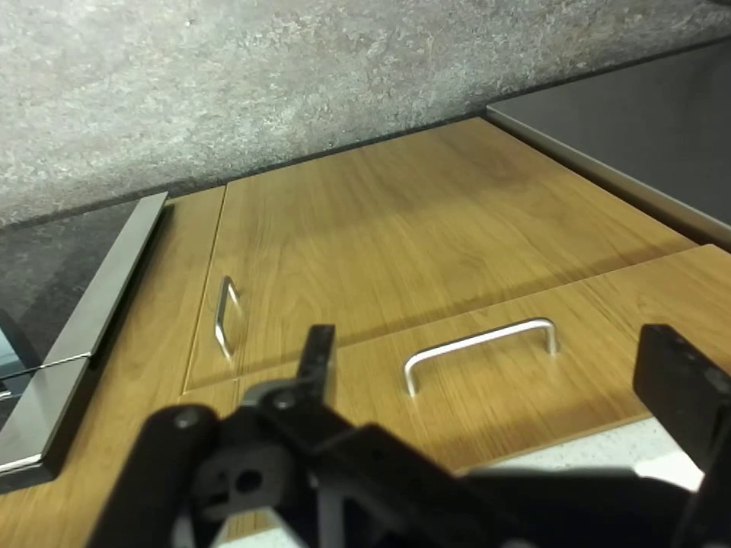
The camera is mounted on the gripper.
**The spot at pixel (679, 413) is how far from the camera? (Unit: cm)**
The depth is 13.4 centimetres.

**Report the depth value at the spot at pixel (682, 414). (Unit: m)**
Looks like 0.133 metres.

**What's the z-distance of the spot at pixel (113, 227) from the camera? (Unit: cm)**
82.8 centimetres, roughly.

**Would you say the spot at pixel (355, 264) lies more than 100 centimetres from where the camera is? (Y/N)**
N

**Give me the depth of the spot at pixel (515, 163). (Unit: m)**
Somewhere near 0.748 metres.

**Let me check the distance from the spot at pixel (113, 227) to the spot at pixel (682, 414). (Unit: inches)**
Close to 32.8 inches.

